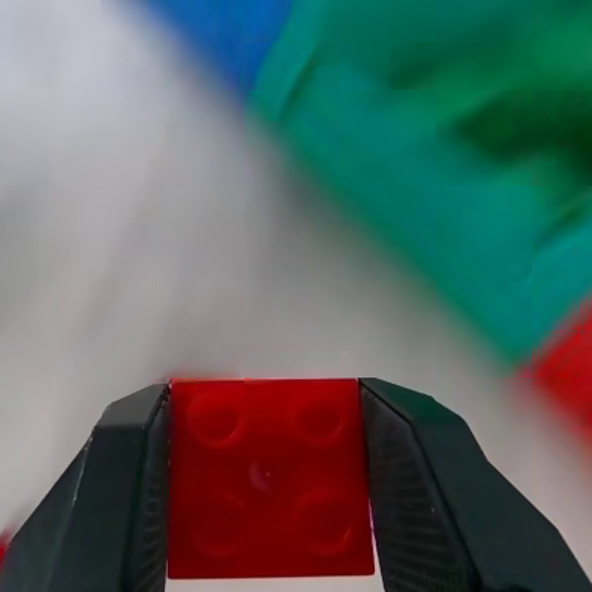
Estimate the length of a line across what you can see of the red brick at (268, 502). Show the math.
Real size ≈ 3.0 cm
Edge pixels: (267, 379), (270, 577)
Size in the image = √((270 − 267)² + (577 − 379)²) = 198 px
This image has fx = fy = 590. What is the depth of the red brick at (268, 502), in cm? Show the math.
Depth = focal length × real size / size in the image = 590 × 3.0 / 198 = 8.9 cm
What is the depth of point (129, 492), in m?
0.065
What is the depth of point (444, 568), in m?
0.062
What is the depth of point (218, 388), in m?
0.094
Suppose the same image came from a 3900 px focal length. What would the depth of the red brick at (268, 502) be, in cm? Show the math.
Depth = focal length × real size / size in the image = 3900 × 3.0 / 198 = 59.1 cm
